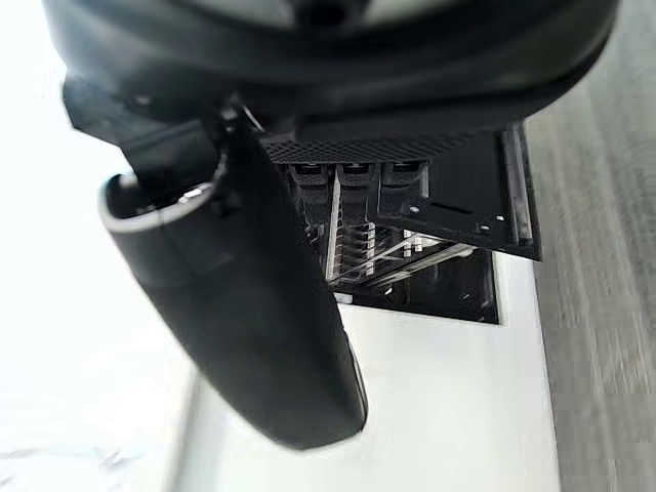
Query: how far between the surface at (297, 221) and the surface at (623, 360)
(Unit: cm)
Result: It's about 74.6 cm.
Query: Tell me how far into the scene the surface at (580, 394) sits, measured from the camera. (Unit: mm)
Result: The depth is 601 mm.
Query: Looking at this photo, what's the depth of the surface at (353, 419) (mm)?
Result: Depth: 81 mm.
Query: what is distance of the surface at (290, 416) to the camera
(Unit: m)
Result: Around 0.070 m.
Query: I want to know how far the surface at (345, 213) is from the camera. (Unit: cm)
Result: The camera is 16.1 cm from the surface at (345, 213).
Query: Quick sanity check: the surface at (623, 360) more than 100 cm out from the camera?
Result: No.
